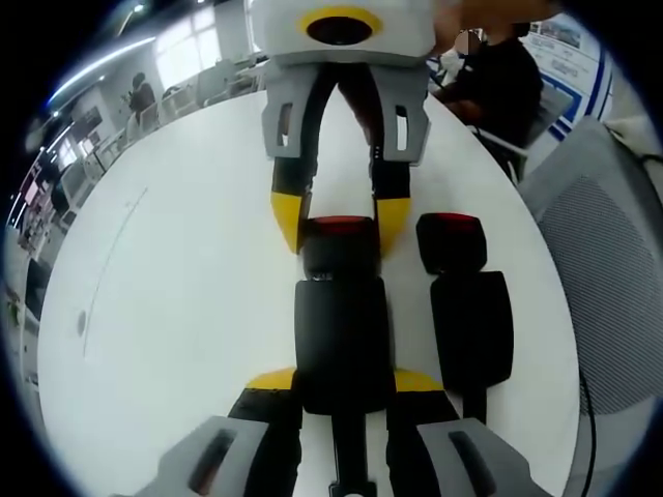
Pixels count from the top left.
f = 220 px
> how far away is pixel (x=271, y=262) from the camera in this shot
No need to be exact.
16 centimeters
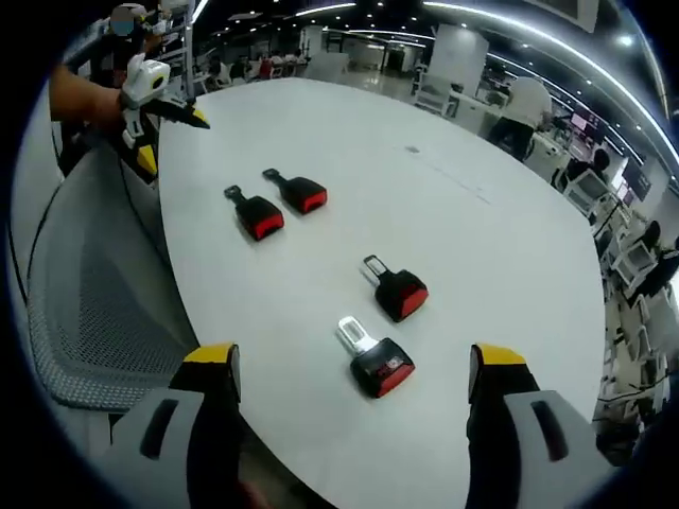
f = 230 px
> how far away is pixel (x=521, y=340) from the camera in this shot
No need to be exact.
25 centimeters
